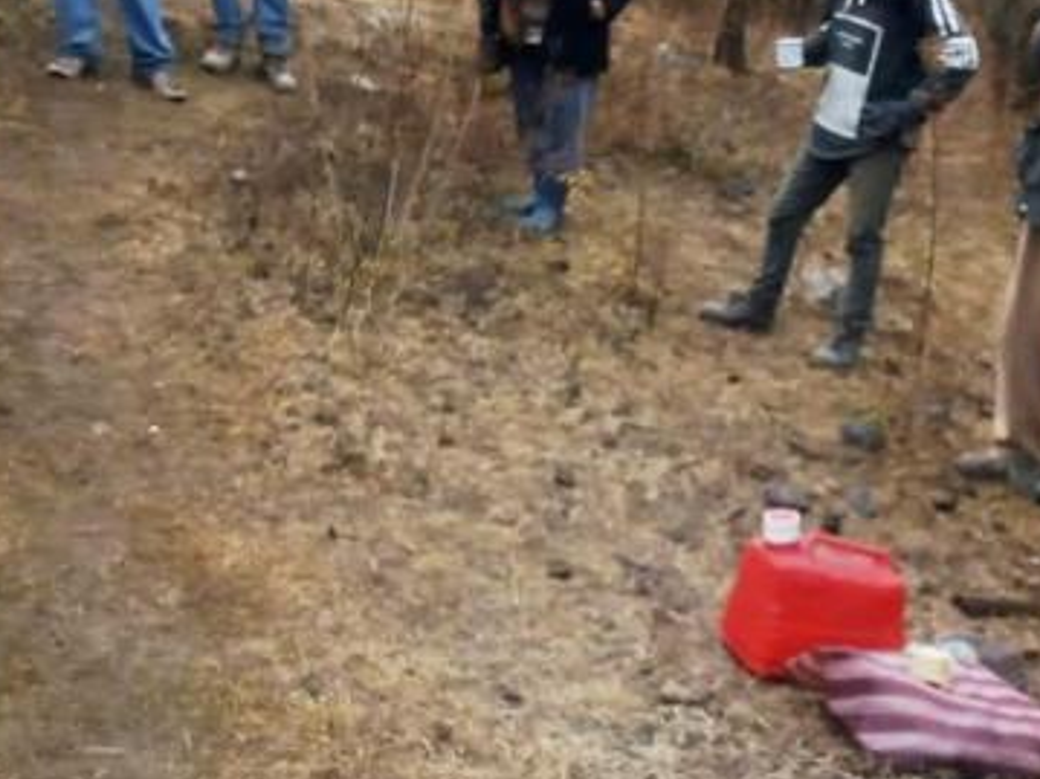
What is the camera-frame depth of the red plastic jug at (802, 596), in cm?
357.8
